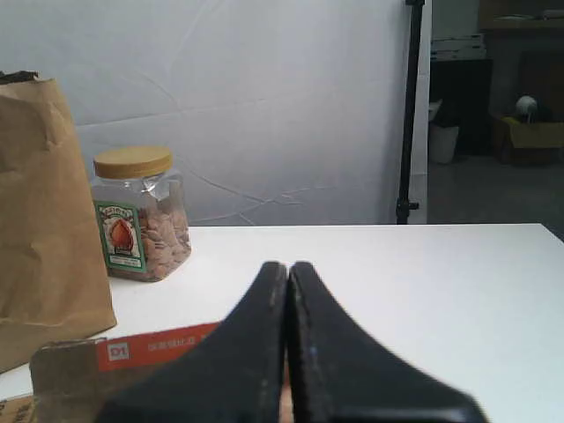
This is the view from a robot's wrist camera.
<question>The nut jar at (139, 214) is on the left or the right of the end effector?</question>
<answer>left</answer>
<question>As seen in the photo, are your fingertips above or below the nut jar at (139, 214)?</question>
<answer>below</answer>
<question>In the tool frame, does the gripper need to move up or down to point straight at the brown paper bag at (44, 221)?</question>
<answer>down</answer>
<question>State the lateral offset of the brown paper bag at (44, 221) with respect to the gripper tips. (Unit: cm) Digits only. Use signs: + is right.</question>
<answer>-20.4</answer>
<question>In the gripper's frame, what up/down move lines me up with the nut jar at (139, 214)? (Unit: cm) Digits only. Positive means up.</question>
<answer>-13.2</answer>
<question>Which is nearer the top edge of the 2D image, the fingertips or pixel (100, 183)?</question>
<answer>pixel (100, 183)</answer>
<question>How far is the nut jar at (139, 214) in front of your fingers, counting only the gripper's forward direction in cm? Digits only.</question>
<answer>38.1</answer>
